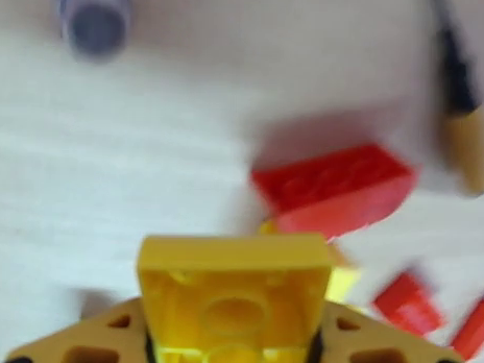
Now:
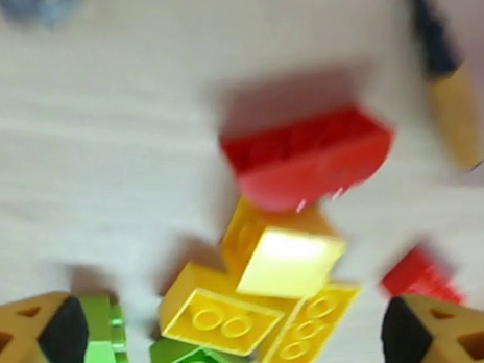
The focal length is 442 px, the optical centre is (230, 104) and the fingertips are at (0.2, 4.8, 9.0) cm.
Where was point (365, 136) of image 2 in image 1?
[392, 178]
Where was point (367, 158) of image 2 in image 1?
[392, 198]
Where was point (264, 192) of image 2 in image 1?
[300, 229]
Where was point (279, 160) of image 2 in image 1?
[314, 199]
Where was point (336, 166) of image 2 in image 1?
[365, 206]
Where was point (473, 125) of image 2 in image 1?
[483, 161]
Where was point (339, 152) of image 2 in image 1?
[369, 194]
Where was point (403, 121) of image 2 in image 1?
[415, 156]
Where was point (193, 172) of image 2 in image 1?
[220, 202]
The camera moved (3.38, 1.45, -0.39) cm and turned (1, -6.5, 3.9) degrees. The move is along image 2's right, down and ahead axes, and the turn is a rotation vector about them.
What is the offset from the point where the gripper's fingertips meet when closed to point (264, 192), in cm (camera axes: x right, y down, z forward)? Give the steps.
Match in image 1: (300, 229)
Lens distortion: small
With the camera's turn undone = (300, 229) rotated by (-1, 6.5, -3.9) degrees = (362, 234)
Disparity in x = 362 - 264 = 98 px
Pixels from centre = 362 - 230 = 132 px
Depth = (focal length × move right - pixels from centre × move ahead) / disparity = (442 × 3.38 - 132 × (-0.39)) / 98 = (1493.96 - (-51.48)) / 98 = 1545.44 / 98 = 15.8 cm
Right of the camera = (x - centre x) × depth / focal length = (264 - 230) × 15.8 / 442 = 1.2 cm
Down from the camera = (y - centre y) × depth / focal length = (192 - 104) × 15.8 / 442 = 3.1 cm
Offset = (right, down, depth) - fingertips = (1.2, 3.1, 15.8) - (0.2, 4.8, 9.0) = (1.0, -1.7, 6.8) cm
Between the fingers? no
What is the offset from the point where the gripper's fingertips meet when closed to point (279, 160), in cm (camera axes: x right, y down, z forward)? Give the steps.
Match in image 1: (314, 199)
Lens distortion: small
With the camera's turn undone = (314, 199) rotated by (-1, 6.5, -3.9) degrees = (375, 202)
Disparity in x = 375 - 279 = 96 px
Pixels from centre = 375 - 230 = 145 px
Depth = (focal length × move right - pixels from centre × move ahead) / disparity = (442 × 3.38 - 145 × (-0.39)) / 96 = (1493.96 - (-56.55)) / 96 = 1550.51 / 96 = 16.2 cm
Right of the camera = (x - centre x) × depth / focal length = (279 - 230) × 16.2 / 442 = 1.8 cm
Down from the camera = (y - centre y) × depth / focal length = (160 - 104) × 16.2 / 442 = 2.1 cm
Offset = (right, down, depth) - fingertips = (1.8, 2.1, 16.2) - (0.2, 4.8, 9.0) = (1.6, -2.7, 7.2) cm
Between the fingers? no
